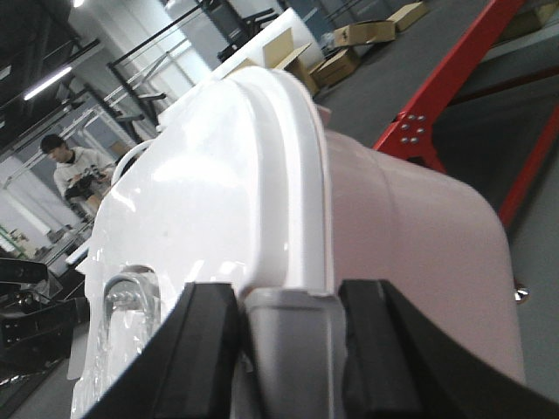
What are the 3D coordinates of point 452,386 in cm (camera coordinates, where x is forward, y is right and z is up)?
(7.0, 2.8, -3.0)

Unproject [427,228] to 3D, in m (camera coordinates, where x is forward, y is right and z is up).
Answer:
(0.187, 0.064, -0.014)

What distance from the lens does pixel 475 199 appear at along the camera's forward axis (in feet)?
0.754

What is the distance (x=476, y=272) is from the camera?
0.207 m

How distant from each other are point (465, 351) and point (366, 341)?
1.8cm

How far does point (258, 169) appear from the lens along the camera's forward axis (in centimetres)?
13.6

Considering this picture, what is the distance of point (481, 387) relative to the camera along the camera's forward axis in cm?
7.1

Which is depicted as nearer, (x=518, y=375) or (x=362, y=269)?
(x=362, y=269)

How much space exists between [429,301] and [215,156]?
0.352ft

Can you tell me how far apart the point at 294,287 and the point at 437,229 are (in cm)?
9.8

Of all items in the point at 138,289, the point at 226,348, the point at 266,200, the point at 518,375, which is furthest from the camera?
the point at 518,375

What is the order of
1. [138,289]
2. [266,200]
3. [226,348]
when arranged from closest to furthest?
1. [226,348]
2. [266,200]
3. [138,289]

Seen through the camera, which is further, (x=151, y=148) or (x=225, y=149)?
(x=151, y=148)

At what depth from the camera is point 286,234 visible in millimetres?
126

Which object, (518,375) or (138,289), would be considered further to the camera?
(518,375)

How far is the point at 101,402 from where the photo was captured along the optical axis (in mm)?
70

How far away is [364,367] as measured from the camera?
0.078 meters

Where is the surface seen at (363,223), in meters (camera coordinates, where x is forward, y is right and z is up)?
(0.156, 0.031, -0.010)

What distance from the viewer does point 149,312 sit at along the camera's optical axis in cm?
16.2

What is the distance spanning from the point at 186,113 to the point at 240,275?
0.101 m

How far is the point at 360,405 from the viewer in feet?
0.238

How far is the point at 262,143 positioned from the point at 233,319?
0.061 meters

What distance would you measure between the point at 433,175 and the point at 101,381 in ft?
0.592
